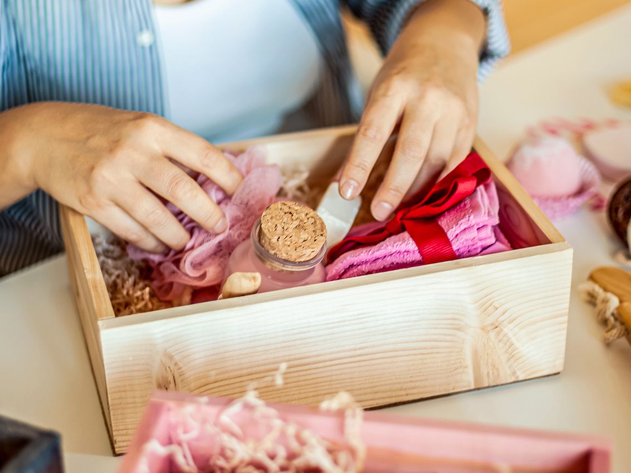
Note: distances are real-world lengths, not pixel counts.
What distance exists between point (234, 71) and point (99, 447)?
0.56 m

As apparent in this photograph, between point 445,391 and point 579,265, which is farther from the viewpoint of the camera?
point 579,265

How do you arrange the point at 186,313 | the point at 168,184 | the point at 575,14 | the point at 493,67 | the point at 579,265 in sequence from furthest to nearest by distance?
the point at 575,14, the point at 493,67, the point at 579,265, the point at 168,184, the point at 186,313

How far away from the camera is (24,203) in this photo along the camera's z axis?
0.97 meters

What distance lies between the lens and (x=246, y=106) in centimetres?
105

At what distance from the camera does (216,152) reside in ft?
2.23

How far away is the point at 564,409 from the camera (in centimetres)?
64

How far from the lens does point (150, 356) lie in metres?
0.56

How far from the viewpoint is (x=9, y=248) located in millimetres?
1016

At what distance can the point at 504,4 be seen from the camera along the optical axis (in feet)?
8.65

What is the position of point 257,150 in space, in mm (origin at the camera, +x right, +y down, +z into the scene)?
(-57, -85, 762)

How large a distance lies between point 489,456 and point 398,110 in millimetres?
396

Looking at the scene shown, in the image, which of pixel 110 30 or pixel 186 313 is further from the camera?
pixel 110 30

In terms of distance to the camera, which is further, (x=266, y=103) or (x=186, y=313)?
(x=266, y=103)

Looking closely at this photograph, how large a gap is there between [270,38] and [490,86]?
315mm

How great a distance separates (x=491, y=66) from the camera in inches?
40.0

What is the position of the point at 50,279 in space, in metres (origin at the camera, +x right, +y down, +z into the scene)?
(-0.27, 0.04, 0.78)

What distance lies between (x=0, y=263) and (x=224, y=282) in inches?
20.7

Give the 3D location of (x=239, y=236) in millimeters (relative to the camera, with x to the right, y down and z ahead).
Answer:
(-69, 0, 703)

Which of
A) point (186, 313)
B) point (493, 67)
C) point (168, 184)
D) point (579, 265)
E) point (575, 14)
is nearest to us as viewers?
point (186, 313)

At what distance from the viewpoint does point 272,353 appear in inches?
23.0

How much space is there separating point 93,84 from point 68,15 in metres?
0.09

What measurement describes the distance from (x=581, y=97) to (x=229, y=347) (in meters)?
0.71
